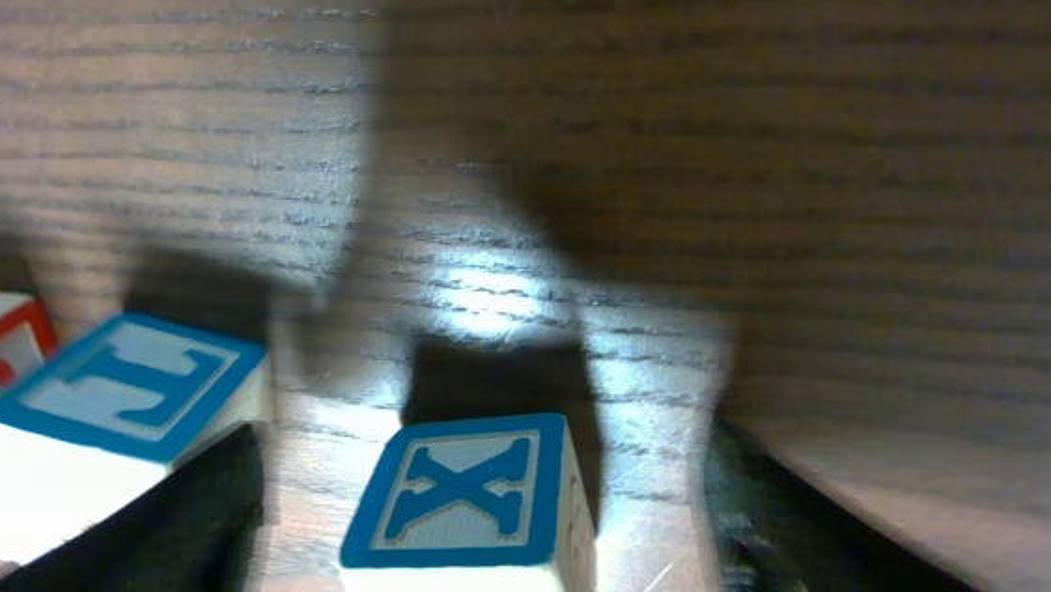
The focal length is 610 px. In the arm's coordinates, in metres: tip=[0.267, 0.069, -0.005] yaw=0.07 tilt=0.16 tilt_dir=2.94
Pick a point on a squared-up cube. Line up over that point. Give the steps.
Squared-up cube: at (154, 385)
Where the gripper would land: (472, 475)
Offset right in the image ~ -0.048 m
Offset up in the image ~ 0.013 m
Image right, in the arm's axes = (cos(yaw), sin(yaw)) = (cos(0.07), sin(0.07)) = (0.998, 0.070)
Image up, in the arm's axes = (-sin(yaw), cos(yaw)) = (-0.070, 0.998)
Move = offset right * image right + offset up * image up = -0.048 * (0.998, 0.070) + 0.013 * (-0.070, 0.998) = (-0.049, 0.010) m
Goal = tip + move = (0.267, 0.069) + (-0.049, 0.010) = (0.218, 0.079) m
Length of the move = sqrt((-0.049)**2 + 0.010**2) = 0.050 m
Already lined up (within 0.02 m)? 0.050 >= 0.02, so no
